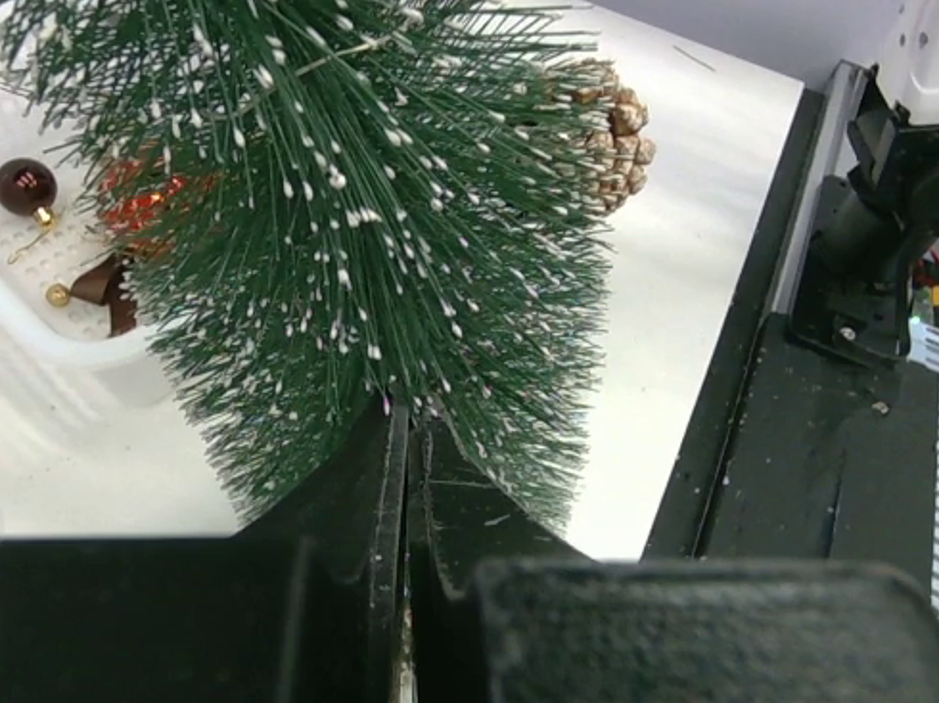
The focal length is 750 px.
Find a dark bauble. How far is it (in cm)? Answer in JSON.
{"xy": [27, 188], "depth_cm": 47.3}
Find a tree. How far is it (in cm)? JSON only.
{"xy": [273, 45], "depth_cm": 10.5}
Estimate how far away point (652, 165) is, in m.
0.610
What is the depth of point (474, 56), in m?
0.127
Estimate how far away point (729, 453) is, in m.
0.438
